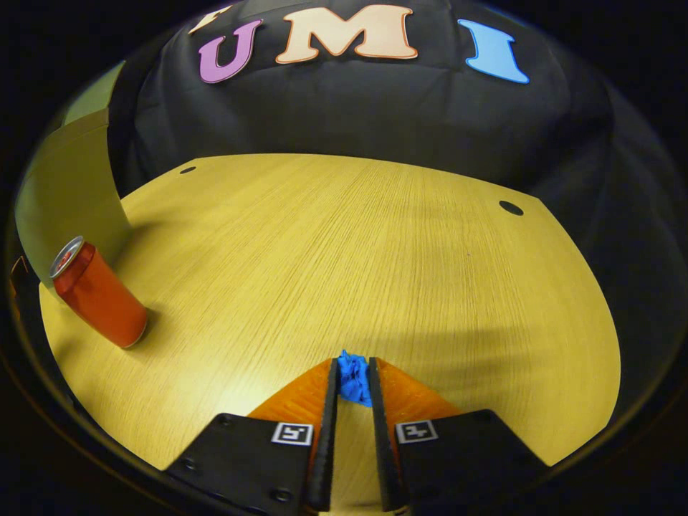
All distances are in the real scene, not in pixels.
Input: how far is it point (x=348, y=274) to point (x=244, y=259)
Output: 4.5 inches
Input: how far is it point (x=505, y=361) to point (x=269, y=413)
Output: 7.2 inches
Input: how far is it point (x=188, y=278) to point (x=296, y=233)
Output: 5.4 inches
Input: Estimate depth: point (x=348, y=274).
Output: 8.6 inches
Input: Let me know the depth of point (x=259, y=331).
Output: 6.6 inches
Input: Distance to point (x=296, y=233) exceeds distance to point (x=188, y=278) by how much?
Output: 2.4 inches
